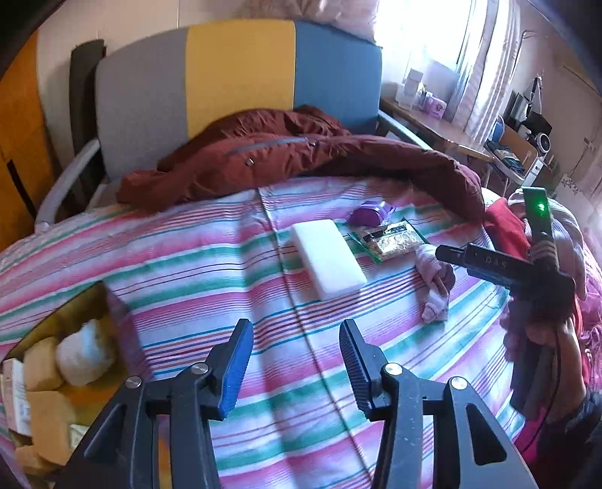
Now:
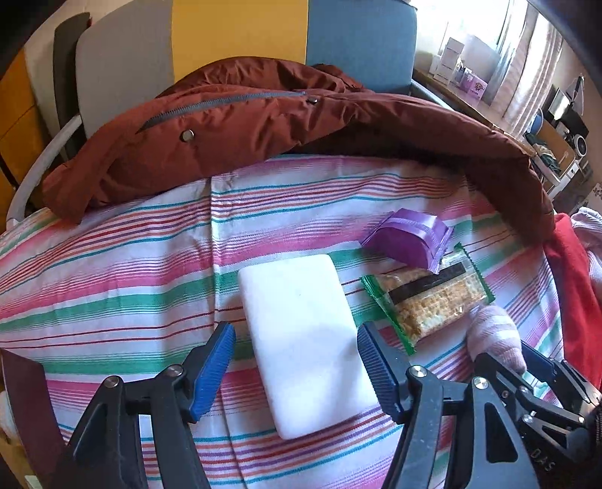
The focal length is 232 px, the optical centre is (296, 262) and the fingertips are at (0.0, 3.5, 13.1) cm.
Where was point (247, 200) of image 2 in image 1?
[282, 200]
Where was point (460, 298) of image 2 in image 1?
[404, 241]
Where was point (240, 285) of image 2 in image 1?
[292, 234]
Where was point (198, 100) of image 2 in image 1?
[253, 143]
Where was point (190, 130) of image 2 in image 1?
[250, 159]
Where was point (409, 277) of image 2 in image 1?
[372, 230]
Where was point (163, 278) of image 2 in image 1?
[239, 239]
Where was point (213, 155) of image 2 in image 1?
[262, 175]
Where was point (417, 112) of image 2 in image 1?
[374, 146]
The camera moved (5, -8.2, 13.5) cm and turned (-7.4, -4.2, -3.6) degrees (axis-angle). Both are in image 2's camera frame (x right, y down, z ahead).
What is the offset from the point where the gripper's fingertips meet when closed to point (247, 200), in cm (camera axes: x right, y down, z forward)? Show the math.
Match in image 1: (282, 200)
Lens distortion: small
Without the rotation = (282, 200) rotated by (7.4, 4.2, 3.6) degrees = (304, 166)
Parallax in x = 304 - 247 = 57 px
Pixels from centre = 304 - 296 = 8 px
Depth = (focal length * move right - pixels from centre * move ahead) / parallax = (232 * 5 - 8 * 13.5) / 57 = (1160 - 108) / 57 = 1052 / 57 = 18.5 cm
Right of the camera ≈ -4.0 cm
Down from the camera ≈ -5.2 cm
Offset = (right, down, depth) - fingertips = (-4.0, -5.2, 18.5) - (0.0, 3.5, 13.1) = (-4.0, -8.7, 5.4) cm
Between the fingers? no
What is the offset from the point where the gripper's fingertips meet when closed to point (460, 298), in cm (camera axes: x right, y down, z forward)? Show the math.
Match in image 1: (404, 241)
Lens distortion: too large to triangulate
Depth by eye ≈ 13.8 cm
Right of the camera ≈ 12.1 cm
Down from the camera ≈ 2.6 cm
Offset = (right, down, depth) - fingertips = (12.1, 2.6, 13.8) - (0.0, 3.5, 13.1) = (12.1, -0.9, 0.7) cm
Between the fingers? no
